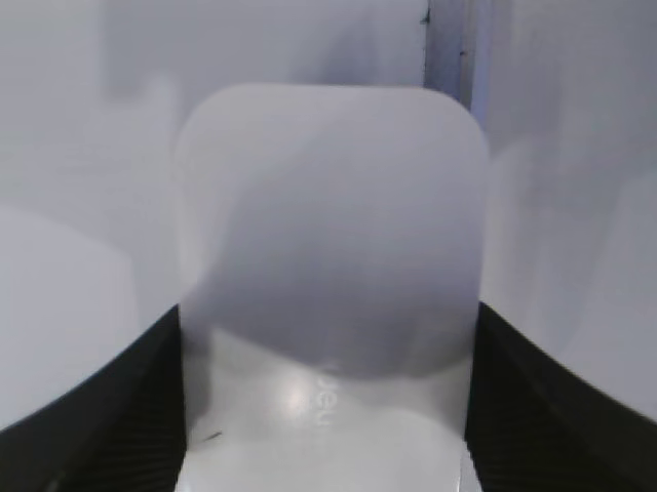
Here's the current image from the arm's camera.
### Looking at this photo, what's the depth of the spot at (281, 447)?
Close to 4.3 inches.

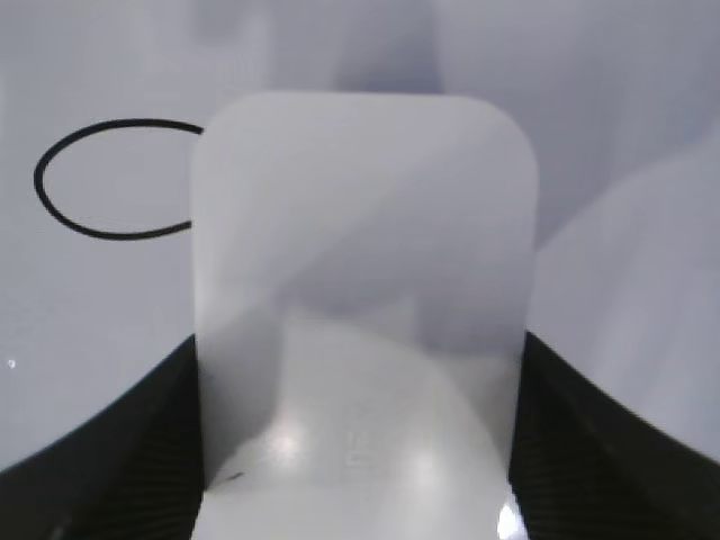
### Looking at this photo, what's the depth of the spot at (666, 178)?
Close to 6.0 inches.

